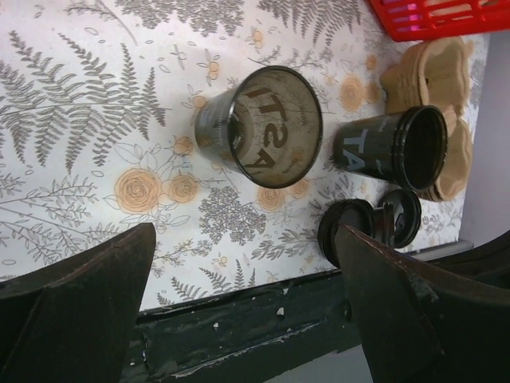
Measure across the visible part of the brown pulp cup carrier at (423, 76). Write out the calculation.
Real size ≈ 11.2 cm
Opposite edges: (381, 76), (468, 76)
Size in pixels = 468 - 381 = 87 px
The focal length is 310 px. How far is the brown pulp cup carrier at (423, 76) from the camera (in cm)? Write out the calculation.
Depth = focal length * real size / size in pixels = 310 * 11.2 / 87 = 39.9 cm
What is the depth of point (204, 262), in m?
0.320
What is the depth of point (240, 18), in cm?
30.0
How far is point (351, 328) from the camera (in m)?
0.475
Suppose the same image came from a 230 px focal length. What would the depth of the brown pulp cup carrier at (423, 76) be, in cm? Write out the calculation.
Depth = focal length * real size / size in pixels = 230 * 11.2 / 87 = 29.6 cm
